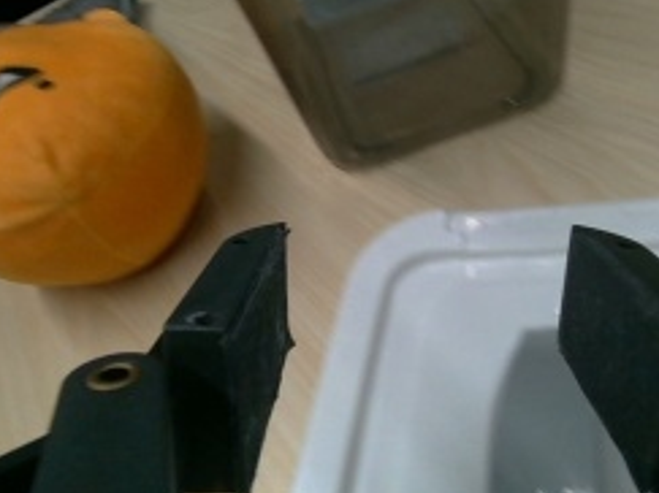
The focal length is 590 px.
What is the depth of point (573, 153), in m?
0.260
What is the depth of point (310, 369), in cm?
22.1
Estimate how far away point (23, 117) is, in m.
0.217
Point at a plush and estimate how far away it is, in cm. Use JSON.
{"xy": [58, 182], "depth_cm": 21.6}
